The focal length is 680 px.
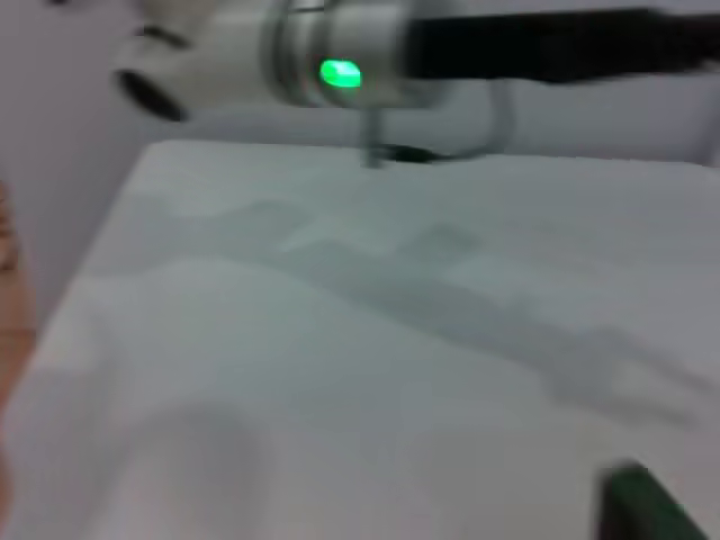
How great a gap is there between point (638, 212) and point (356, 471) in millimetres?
406

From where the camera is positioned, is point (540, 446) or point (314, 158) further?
point (314, 158)

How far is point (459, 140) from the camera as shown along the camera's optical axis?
70.8cm

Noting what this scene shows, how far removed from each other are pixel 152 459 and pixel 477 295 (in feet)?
0.837

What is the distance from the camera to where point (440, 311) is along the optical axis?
481 millimetres

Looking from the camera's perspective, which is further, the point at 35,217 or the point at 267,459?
the point at 35,217

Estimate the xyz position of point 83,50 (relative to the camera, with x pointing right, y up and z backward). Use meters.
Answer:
(-0.271, 0.212, -0.658)

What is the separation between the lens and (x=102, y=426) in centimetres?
36.5

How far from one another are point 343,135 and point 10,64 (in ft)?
1.084

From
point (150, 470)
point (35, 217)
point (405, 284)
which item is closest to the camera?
point (150, 470)

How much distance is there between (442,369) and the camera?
1.411 ft

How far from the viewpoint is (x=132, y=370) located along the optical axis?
1.317ft

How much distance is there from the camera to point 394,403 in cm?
40.1

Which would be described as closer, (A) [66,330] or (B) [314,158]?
(A) [66,330]

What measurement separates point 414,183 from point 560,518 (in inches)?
14.29

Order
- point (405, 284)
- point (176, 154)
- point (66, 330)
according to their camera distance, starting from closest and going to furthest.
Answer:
point (66, 330) < point (405, 284) < point (176, 154)

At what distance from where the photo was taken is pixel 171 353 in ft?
1.364

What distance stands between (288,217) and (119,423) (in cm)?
24.4

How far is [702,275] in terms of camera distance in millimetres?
553

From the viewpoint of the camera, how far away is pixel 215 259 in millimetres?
505

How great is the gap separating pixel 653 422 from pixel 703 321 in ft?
0.426

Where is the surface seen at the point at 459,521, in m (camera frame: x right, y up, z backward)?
(0.045, -0.123, -0.338)

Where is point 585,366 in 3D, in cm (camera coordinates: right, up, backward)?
(14.2, -6.2, -44.8)
